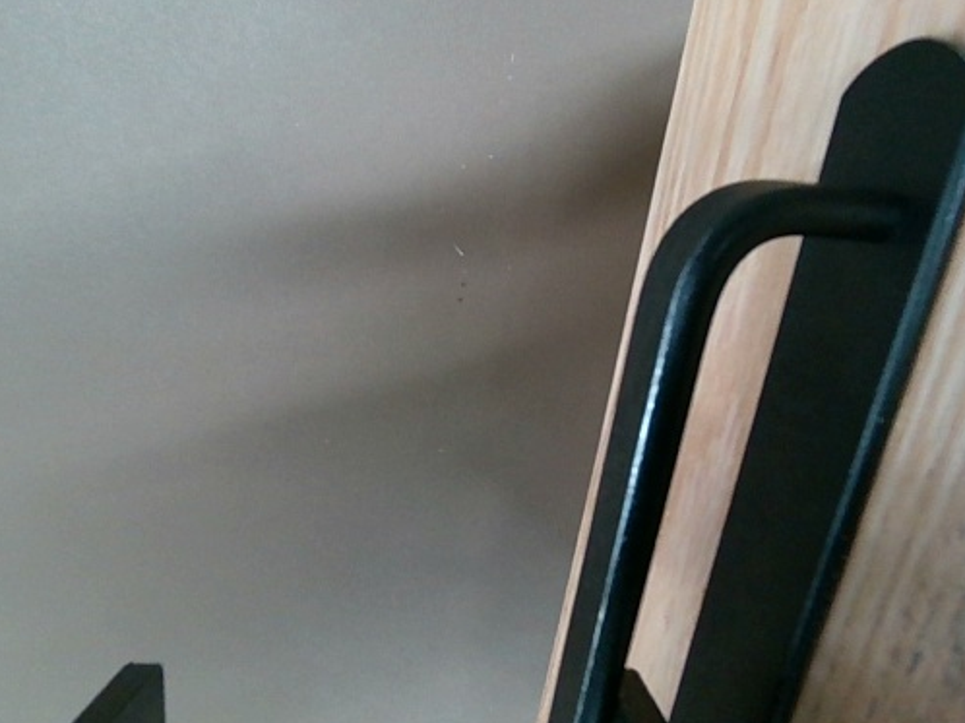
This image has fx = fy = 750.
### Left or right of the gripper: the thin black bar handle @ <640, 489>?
Right

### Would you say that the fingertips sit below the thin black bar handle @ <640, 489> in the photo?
Yes

